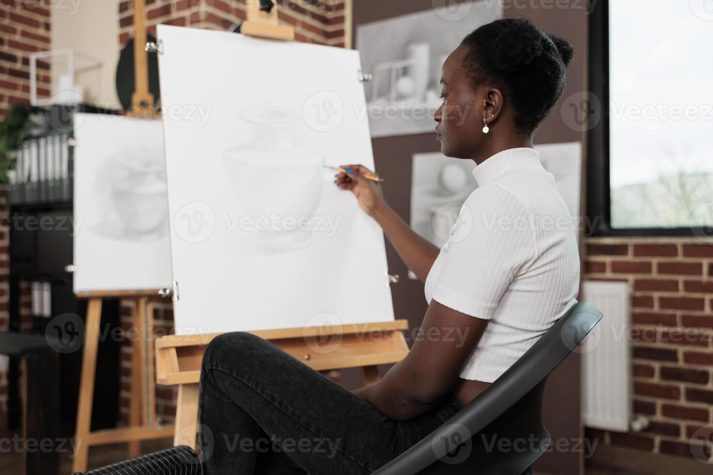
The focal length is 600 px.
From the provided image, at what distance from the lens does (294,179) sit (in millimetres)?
1545

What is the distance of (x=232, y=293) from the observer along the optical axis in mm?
1416

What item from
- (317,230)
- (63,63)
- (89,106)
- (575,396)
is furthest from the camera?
(63,63)

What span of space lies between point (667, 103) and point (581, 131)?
63 cm

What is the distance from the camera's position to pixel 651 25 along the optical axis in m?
2.42

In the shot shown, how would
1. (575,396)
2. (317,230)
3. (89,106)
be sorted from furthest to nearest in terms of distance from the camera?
(89,106), (575,396), (317,230)

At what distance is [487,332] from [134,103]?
5.58 ft

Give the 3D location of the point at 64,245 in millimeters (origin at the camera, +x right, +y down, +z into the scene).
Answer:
(-1302, 36, 2676)

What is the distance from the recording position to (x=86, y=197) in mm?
2102

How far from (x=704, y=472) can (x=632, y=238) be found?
894 millimetres

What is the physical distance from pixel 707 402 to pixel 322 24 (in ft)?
7.95

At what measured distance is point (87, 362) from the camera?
6.70 feet

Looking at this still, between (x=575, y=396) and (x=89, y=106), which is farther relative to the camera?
(x=89, y=106)

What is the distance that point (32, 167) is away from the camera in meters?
2.76

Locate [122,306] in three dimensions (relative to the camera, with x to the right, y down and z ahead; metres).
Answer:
(-1.12, 0.33, 2.87)

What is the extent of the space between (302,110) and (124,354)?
188 centimetres

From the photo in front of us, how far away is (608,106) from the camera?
2.50 metres

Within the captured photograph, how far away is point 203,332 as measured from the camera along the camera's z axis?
137cm

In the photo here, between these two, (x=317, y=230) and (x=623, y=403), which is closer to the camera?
(x=317, y=230)

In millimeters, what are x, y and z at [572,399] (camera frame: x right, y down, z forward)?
(754, 566, 2098)

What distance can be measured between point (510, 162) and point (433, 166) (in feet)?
3.92

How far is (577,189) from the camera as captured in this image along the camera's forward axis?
80.8 inches

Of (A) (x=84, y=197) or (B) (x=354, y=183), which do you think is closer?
(B) (x=354, y=183)
